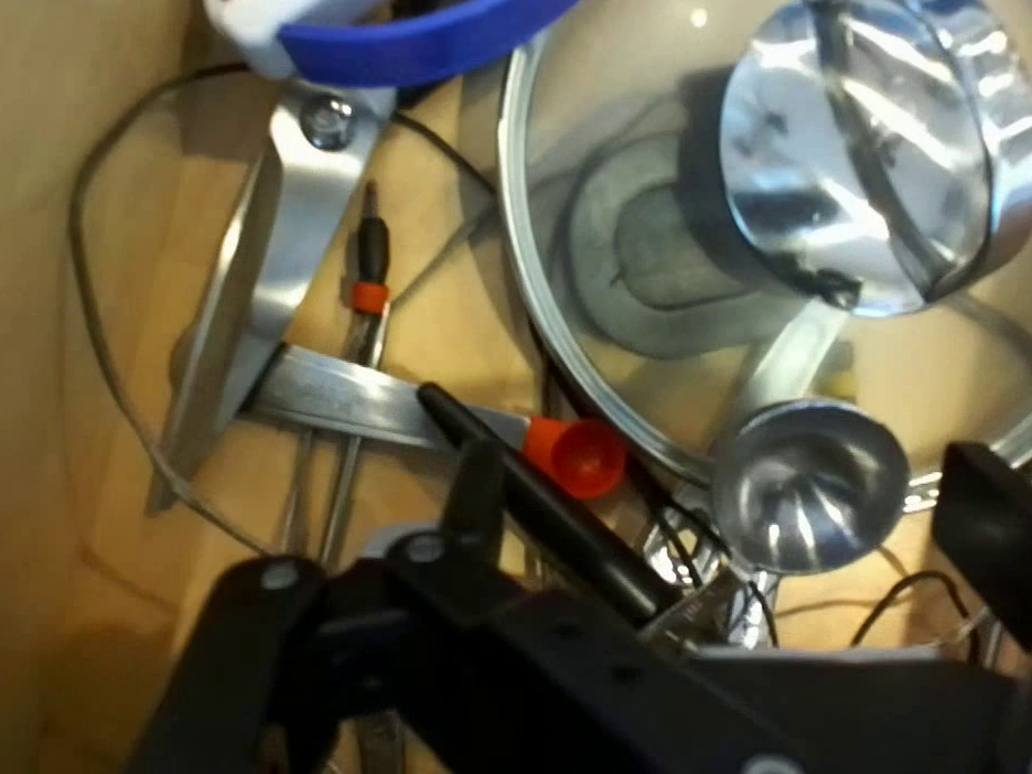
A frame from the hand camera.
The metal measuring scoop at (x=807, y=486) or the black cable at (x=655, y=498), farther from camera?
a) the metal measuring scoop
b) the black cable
b) the black cable
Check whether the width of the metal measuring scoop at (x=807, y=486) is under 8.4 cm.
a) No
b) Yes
b) Yes
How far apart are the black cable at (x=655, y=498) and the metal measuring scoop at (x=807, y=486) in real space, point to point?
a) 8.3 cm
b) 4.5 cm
b) 4.5 cm
